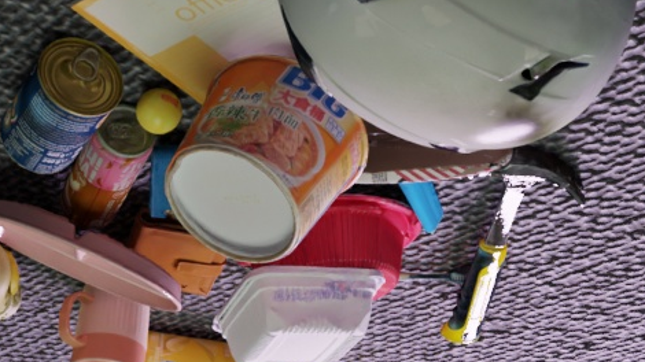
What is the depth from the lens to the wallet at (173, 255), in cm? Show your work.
Opposite edges: (133, 224), (214, 282)
Real size across the line of sight ~ 10.5 cm
Size in the image = sqrt((214 - 133)**2 + (282 - 224)**2) = 100 px
Focal length ~ 1260 px
Depth = focal length * real size / size in the image = 1260 * 10.5 / 100 = 132.3 cm
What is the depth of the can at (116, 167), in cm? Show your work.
Opposite edges: (138, 122), (72, 221)
Real size across the line of sight ~ 11.1 cm
Size in the image = sqrt((138 - 72)**2 + (221 - 122)**2) = 119 px
Depth = focal length * real size / size in the image = 1260 * 11.1 / 119 = 117.5 cm
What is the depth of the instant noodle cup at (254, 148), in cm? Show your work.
Opposite edges: (321, 88), (193, 236)
Real size across the line of sight ~ 16.1 cm
Size in the image = sqrt((321 - 193)**2 + (236 - 88)**2) = 196 px
Depth = focal length * real size / size in the image = 1260 * 16.1 / 196 = 103.5 cm
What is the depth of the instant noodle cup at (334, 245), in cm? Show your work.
Opposite edges: (247, 278), (420, 226)
Real size across the line of sight ~ 17.9 cm
Size in the image = sqrt((420 - 247)**2 + (278 - 226)**2) = 181 px
Depth = focal length * real size / size in the image = 1260 * 17.9 / 181 = 124.6 cm
